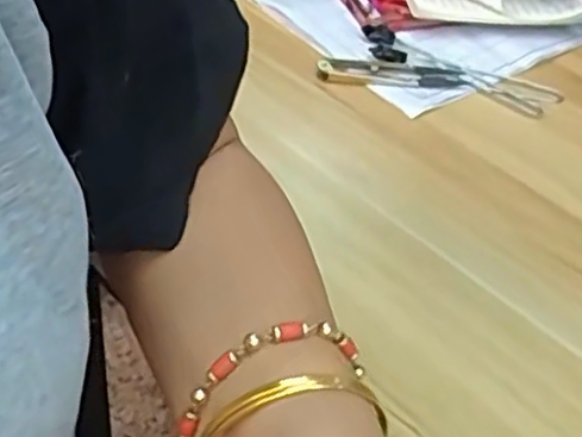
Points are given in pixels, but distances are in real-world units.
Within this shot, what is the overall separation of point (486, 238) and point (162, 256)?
8.35 inches

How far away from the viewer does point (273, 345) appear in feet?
0.821

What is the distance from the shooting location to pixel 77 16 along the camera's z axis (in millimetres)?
225

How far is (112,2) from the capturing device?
0.775ft

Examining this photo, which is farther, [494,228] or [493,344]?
[494,228]

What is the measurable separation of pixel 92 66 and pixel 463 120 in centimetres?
33.4

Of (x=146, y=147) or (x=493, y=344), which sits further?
(x=493, y=344)

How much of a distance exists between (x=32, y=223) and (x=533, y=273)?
0.951ft

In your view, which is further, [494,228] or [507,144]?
[507,144]

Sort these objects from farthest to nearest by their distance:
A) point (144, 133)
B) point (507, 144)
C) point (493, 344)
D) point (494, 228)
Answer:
point (507, 144), point (494, 228), point (493, 344), point (144, 133)

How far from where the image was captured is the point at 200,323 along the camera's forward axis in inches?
11.08

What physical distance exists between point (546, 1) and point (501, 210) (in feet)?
0.702

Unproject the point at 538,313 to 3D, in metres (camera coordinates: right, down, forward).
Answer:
(0.126, 0.049, 0.400)

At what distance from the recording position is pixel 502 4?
0.582m

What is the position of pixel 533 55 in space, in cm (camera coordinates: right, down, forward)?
(17.4, -11.7, 57.1)

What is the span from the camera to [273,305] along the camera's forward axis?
28.6 cm

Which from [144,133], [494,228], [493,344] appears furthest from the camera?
[494,228]

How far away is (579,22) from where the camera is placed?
2.054ft

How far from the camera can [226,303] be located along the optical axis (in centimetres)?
28.8

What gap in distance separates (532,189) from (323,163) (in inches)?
5.01

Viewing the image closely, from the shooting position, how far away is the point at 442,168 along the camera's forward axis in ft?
1.586

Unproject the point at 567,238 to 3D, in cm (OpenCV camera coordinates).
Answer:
(15.6, 1.2, 44.7)

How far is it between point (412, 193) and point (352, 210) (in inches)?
1.56
